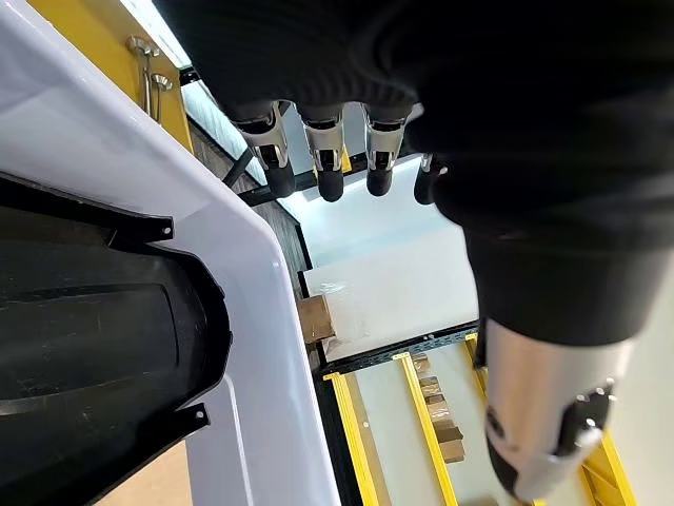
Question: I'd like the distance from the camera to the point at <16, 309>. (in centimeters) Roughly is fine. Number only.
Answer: 16

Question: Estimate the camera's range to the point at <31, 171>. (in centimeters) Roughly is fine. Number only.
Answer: 17

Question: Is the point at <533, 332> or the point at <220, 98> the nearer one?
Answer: point at <533, 332>

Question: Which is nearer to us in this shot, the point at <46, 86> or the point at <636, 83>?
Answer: point at <636, 83>

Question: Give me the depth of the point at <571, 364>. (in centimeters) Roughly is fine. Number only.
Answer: 6

